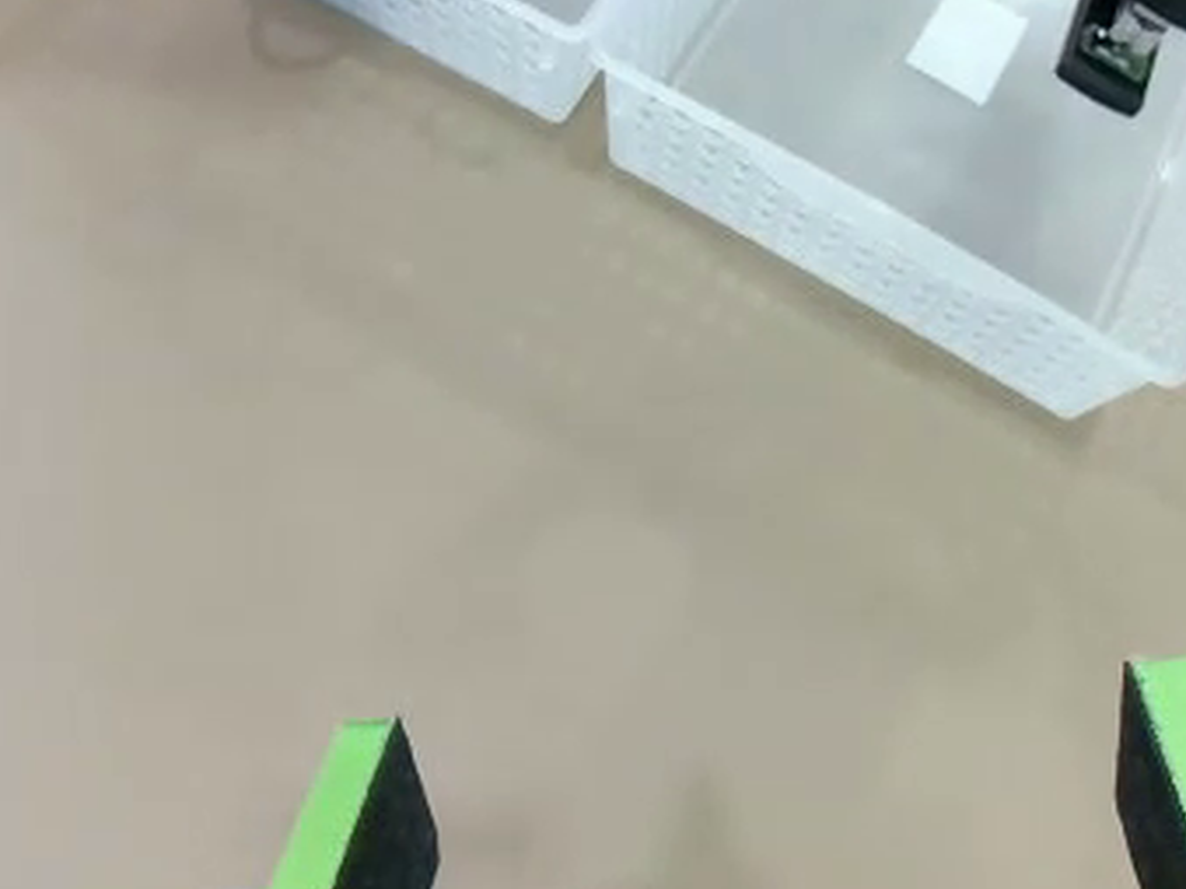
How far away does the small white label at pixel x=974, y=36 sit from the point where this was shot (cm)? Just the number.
49.0

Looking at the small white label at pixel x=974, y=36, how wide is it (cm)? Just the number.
3.4

